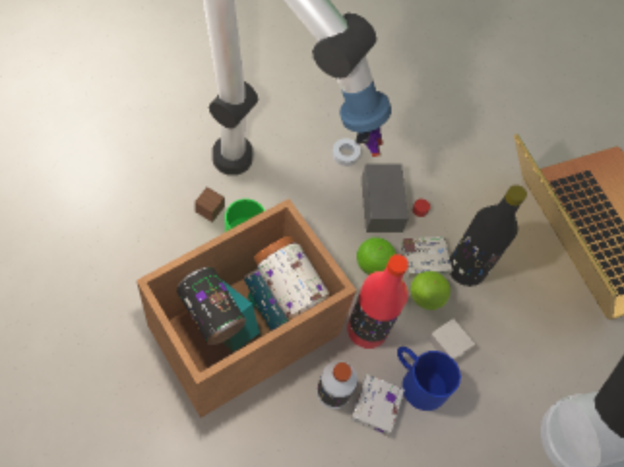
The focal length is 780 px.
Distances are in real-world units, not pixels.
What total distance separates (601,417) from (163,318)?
69.5cm

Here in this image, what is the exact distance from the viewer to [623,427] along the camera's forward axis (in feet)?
4.134

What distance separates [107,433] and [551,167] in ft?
3.406

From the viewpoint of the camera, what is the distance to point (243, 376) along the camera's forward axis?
1.323 m

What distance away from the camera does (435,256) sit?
5.087 feet

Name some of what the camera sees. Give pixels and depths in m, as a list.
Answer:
- bottle (487, 239): 1.391 m
- jar (291, 278): 1.277 m
- block (450, 340): 1.472 m
- mug (431, 376): 1.466 m

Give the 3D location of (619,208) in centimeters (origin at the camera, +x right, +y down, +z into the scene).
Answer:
(61.2, -5.4, 165.8)

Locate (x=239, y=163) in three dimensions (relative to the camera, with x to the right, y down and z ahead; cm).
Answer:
(-15.1, -14.4, 159.1)

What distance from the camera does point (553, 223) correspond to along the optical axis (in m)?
1.602

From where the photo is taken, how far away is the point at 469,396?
1462 mm

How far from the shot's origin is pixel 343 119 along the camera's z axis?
1.223m

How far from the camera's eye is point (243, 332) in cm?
135.7

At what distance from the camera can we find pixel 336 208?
1607mm
